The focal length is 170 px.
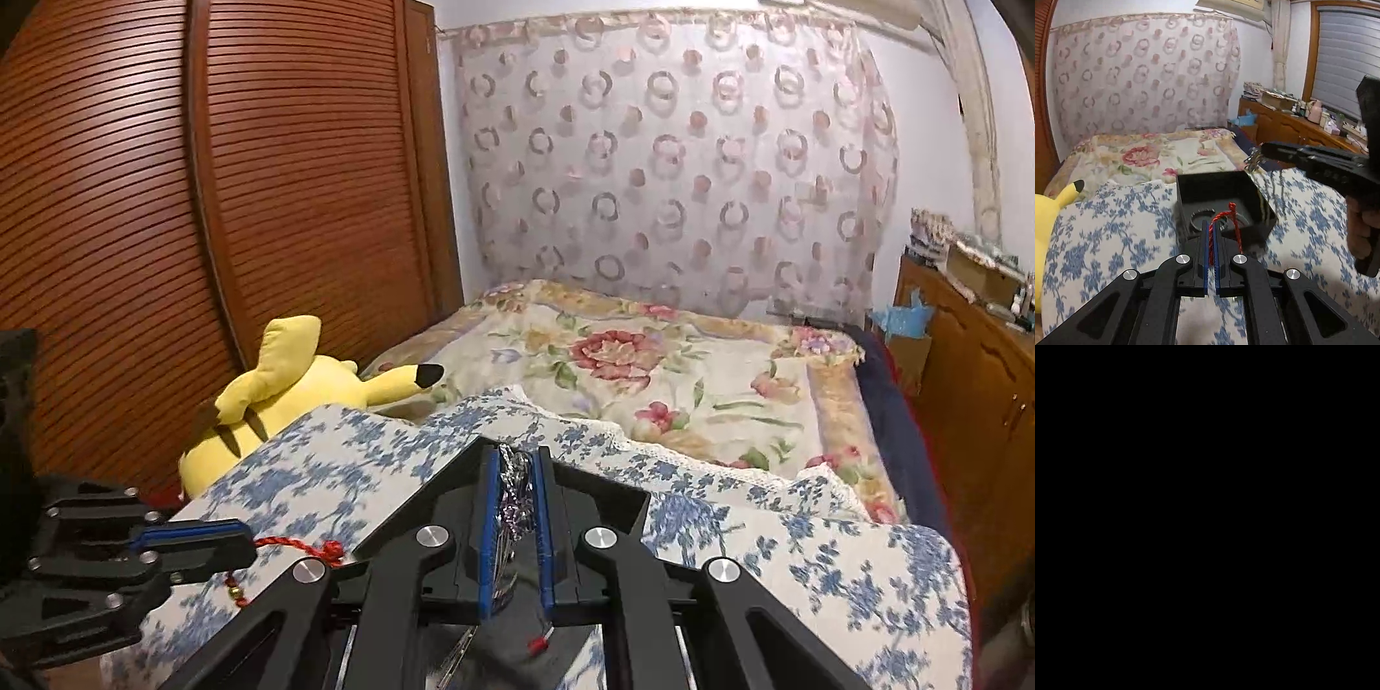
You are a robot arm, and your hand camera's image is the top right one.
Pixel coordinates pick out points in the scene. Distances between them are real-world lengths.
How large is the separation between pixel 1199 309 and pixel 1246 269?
0.486 ft

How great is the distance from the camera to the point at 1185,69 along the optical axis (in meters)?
1.72

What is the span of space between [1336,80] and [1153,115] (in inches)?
84.22

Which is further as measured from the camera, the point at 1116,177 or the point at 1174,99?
the point at 1174,99

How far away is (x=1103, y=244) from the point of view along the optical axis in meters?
0.21

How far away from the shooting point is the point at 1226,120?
2230mm

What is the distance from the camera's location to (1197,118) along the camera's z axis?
83.02 inches

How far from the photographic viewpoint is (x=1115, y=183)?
0.72m

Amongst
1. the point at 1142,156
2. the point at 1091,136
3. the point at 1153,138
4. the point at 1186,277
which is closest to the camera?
the point at 1186,277

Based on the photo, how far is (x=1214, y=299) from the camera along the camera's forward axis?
6.53 inches

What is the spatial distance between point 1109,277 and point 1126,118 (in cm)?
195.6

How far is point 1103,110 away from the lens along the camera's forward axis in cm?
159.7

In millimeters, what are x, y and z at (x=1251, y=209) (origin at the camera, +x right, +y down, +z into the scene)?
(78, 65, 290)

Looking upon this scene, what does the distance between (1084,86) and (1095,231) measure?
195.0 cm

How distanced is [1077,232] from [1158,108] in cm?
189.6

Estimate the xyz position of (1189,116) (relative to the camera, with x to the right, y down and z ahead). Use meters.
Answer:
(-0.229, -0.706, 2.060)

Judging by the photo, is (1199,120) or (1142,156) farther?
(1199,120)

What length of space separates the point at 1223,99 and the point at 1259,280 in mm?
2241

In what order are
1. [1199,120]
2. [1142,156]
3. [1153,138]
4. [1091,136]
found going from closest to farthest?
[1142,156]
[1153,138]
[1091,136]
[1199,120]

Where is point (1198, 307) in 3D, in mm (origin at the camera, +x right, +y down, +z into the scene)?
(-12, 160, 156)

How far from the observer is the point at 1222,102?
2.08 metres

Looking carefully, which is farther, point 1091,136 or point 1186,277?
point 1091,136

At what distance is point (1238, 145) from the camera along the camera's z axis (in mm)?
1284
